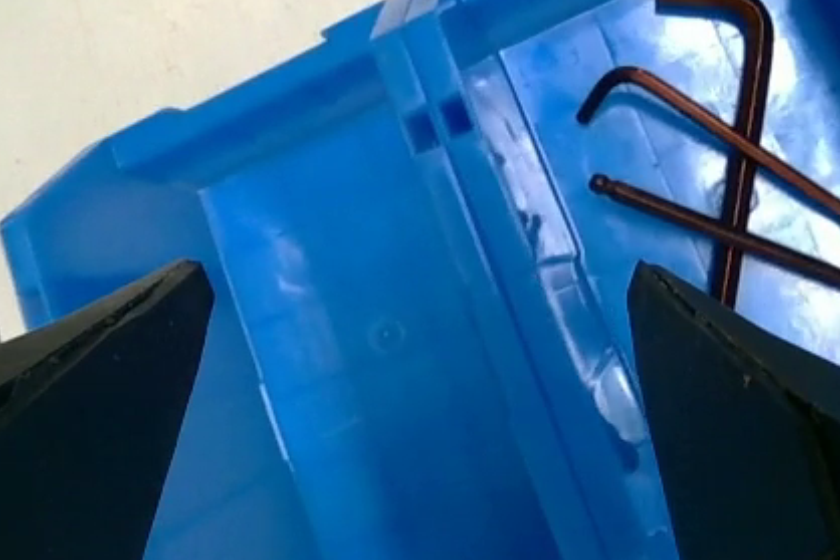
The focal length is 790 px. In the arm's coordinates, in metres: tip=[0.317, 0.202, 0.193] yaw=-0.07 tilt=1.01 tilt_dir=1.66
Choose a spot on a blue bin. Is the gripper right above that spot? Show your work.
Blue bin: pixel (416, 478)
Going straight down, the gripper lands at: (490, 280)
Gap right in the picture ≈ -0.052 m
Gap up in the picture ≈ -0.083 m
Picture right, in the arm's axes = (cos(yaw), sin(yaw)) = (cos(-0.07), sin(-0.07)) = (0.998, -0.070)
Picture up, in the arm's axes = (-sin(yaw), cos(yaw)) = (0.070, 0.998)
Move = gap right · picture right + gap up · picture up = -0.052 · (0.998, -0.070) + (-0.083) · (0.070, 0.998) = (-0.058, -0.079) m
New position = tip + move = (0.317, 0.202) + (-0.058, -0.079) = (0.259, 0.123) m
Length of the move = √((-0.058)² + (-0.079)²) = 0.098 m
Lined up (within 0.02 m)? 0.098 ≥ 0.02, so no
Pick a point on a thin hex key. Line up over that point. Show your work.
Thin hex key: pixel (625, 193)
Going straight down, the gripper lands at: (490, 280)
Gap right in the picture ≈ 0.035 m
Gap up in the picture ≈ 0.033 m
Picture right, in the arm's axes = (cos(yaw), sin(yaw)) = (cos(-0.07), sin(-0.07)) = (0.998, -0.070)
Picture up, in the arm's axes = (-sin(yaw), cos(yaw)) = (0.070, 0.998)
Move = gap right · picture right + gap up · picture up = 0.035 · (0.998, -0.070) + 0.033 · (0.070, 0.998) = (0.037, 0.030) m
New position = tip + move = (0.317, 0.202) + (0.037, 0.030) = (0.354, 0.232) m
Length of the move = √(0.037² + 0.030²) = 0.048 m
Lined up before moving (within 0.02 m)? 0.048 ≥ 0.02, so no
